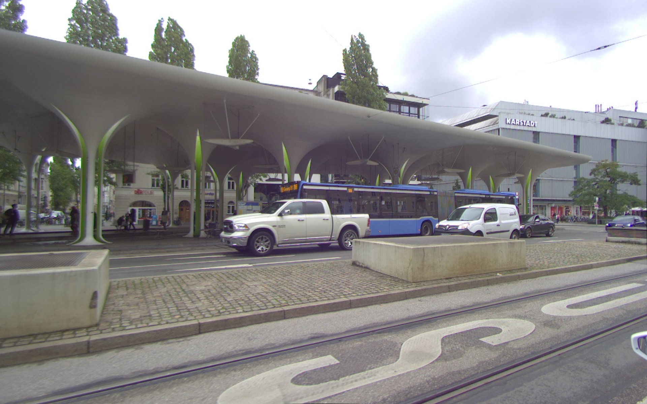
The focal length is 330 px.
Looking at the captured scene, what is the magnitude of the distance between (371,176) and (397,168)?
13722mm

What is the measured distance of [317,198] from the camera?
12.5 meters

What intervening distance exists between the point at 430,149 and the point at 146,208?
43851 millimetres

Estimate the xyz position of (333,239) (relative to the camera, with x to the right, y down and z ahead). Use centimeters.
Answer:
(26, 127, 1241)

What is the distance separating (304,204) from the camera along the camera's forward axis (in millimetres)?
12183

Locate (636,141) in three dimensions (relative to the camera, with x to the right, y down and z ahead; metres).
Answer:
(72.40, -14.12, 77.35)

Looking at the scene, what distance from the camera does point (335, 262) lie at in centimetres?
797

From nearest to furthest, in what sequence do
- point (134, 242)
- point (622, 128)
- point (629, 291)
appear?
1. point (629, 291)
2. point (134, 242)
3. point (622, 128)

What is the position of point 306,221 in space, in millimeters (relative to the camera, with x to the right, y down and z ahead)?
(-712, 587, 11904)

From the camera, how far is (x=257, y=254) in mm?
10677

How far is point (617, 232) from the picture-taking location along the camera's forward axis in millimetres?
15494

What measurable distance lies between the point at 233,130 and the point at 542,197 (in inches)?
2785

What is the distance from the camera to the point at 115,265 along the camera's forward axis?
8338 millimetres

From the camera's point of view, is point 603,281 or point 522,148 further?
point 522,148

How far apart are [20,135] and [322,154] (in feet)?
72.8

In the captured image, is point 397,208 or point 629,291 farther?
point 397,208

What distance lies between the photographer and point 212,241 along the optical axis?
51.2 feet

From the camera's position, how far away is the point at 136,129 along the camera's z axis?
1097 inches

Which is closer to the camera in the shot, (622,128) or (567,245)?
(567,245)

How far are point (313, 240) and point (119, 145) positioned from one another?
2693 centimetres

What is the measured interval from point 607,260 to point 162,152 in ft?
95.5

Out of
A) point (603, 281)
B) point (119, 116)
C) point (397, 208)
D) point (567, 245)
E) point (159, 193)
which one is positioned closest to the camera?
point (603, 281)

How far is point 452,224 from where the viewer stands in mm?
14012
